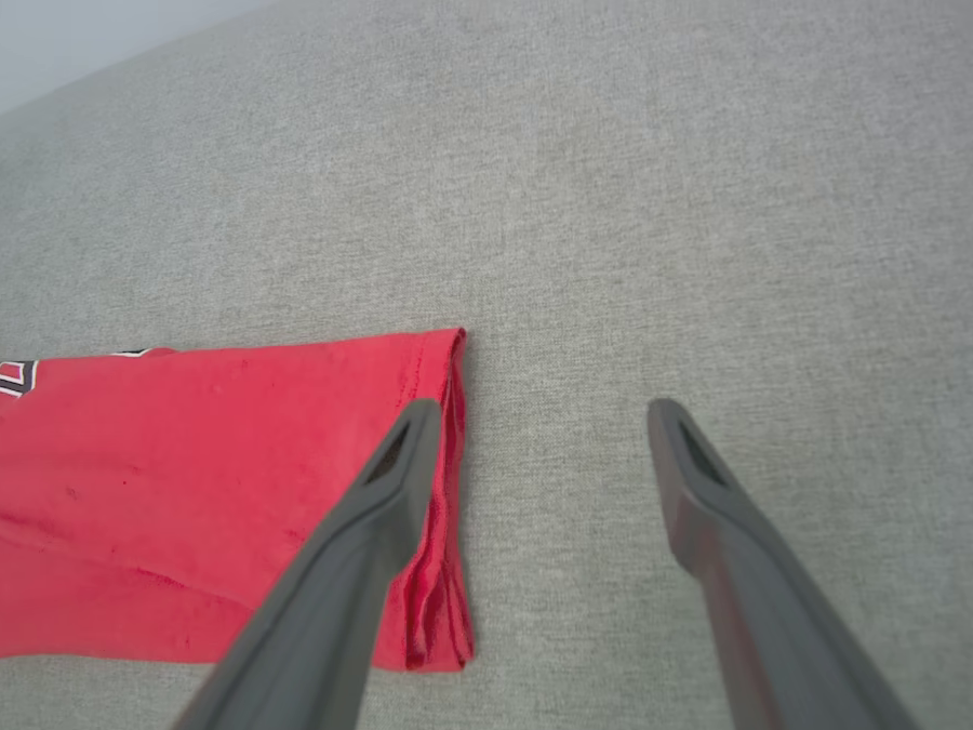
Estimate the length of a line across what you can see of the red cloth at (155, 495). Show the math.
Real span ~ 13.3 cm
Edge pixels: (152, 351), (160, 660)
Span in the image = sqrt((160 - 152)**2 + (660 - 351)**2) = 309 px
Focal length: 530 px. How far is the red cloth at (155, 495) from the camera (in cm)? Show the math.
Depth = focal length * real span / span in the image = 530 * 13.3 / 309 = 22.8 cm
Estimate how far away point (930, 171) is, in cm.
18.9
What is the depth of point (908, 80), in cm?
20.3
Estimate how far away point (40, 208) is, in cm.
32.9
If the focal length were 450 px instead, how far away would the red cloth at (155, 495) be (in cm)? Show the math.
Depth = focal length * real span / span in the image = 450 * 13.3 / 309 = 19.4 cm
